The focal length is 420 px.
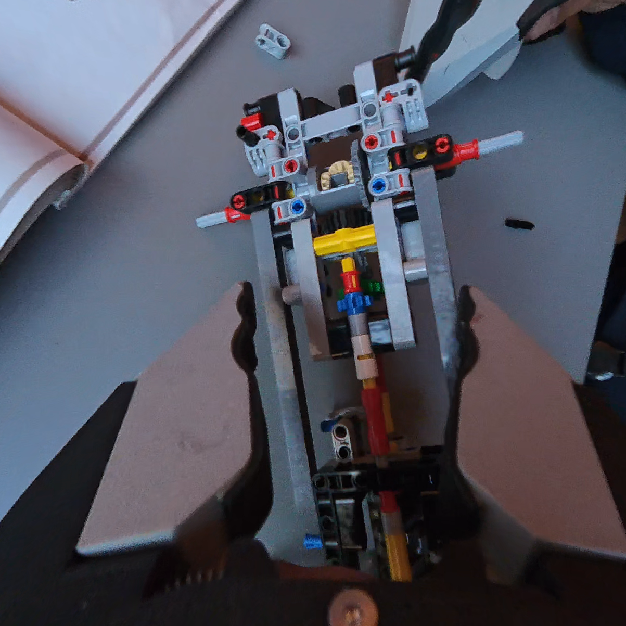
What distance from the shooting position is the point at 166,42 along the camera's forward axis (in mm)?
193

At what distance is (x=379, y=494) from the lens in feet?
0.456

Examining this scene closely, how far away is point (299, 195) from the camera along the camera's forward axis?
0.522ft

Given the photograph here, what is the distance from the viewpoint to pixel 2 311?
0.164 metres

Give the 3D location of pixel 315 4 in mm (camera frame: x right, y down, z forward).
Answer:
(4, -164, 230)

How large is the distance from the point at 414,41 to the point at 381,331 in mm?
166

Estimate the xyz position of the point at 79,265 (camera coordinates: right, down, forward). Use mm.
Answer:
(-88, -18, 175)

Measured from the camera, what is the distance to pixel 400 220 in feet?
0.482

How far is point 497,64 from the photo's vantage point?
233 millimetres

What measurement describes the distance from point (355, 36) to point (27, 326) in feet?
0.709

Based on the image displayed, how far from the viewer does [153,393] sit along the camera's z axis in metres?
0.091

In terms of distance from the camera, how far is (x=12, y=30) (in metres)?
0.172

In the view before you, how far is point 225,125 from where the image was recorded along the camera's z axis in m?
0.203

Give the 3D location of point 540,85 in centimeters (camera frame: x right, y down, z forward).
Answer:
(17.0, -16.7, 29.6)
